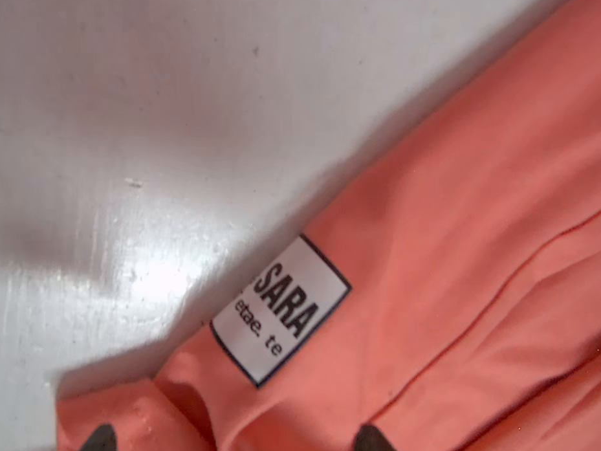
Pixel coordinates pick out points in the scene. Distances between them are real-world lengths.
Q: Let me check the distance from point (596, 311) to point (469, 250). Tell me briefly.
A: Roughly 3 in.
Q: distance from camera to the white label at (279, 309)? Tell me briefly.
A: The depth is 5 in.
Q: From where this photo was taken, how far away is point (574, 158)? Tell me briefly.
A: About 6 in from the camera.
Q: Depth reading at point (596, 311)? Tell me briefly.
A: Its depth is about 7 in.
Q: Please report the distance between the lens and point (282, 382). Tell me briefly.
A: Approximately 5 in.
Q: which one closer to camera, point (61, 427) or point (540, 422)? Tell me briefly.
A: The nearer one is point (61, 427).
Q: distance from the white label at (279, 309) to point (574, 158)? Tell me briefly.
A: The distance is about 4 in.
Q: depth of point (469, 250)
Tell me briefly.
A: Around 6 in.
